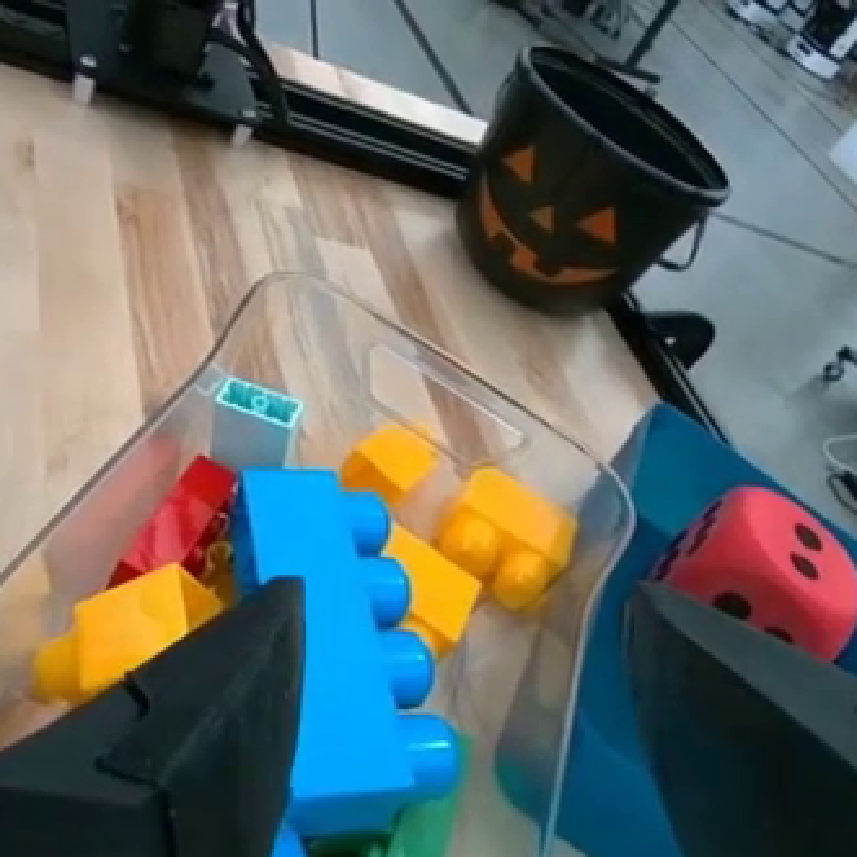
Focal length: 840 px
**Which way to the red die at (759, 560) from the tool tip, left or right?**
right

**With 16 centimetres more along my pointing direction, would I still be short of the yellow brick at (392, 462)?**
yes

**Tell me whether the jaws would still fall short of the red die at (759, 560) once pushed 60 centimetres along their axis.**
no

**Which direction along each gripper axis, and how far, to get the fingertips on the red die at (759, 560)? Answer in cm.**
16.6 centimetres to the right, 12.4 centimetres down, 26.4 centimetres forward

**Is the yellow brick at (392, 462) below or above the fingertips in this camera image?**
above

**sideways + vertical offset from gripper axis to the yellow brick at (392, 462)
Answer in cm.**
1.0 centimetres to the left, 8.1 centimetres down

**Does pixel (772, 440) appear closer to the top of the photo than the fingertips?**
yes

